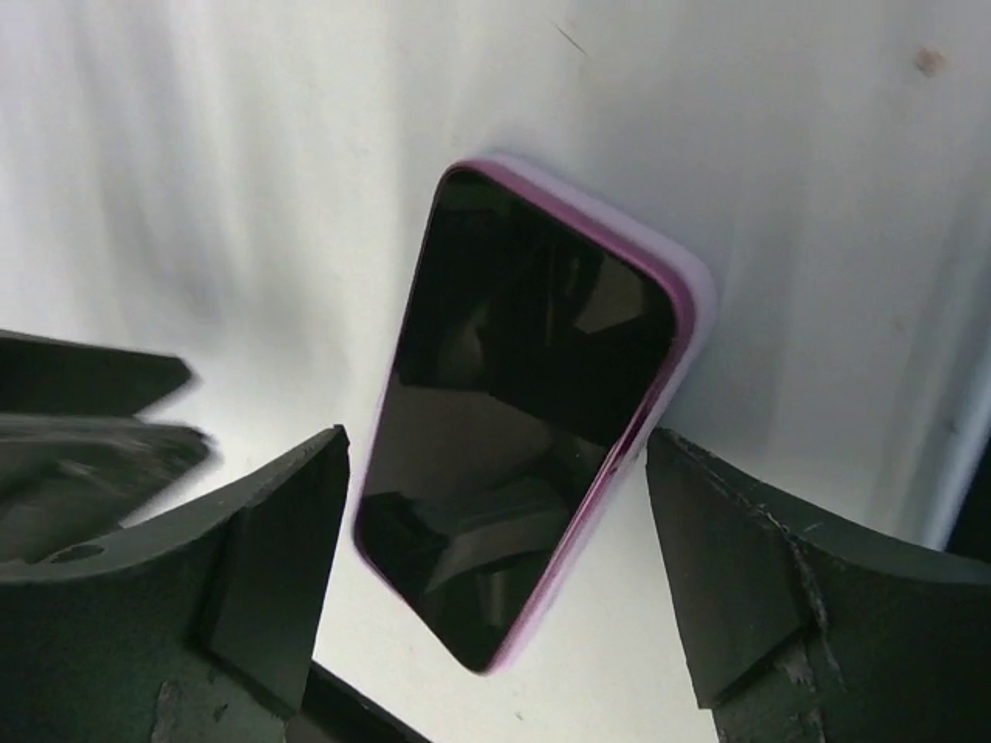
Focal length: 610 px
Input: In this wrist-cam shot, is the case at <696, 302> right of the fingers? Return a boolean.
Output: True
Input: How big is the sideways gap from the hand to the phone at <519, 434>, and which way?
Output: 0.6 centimetres right.
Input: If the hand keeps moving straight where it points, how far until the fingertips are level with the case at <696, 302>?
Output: About 1.2 centimetres.
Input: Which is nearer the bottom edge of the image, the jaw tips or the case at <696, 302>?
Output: The jaw tips.
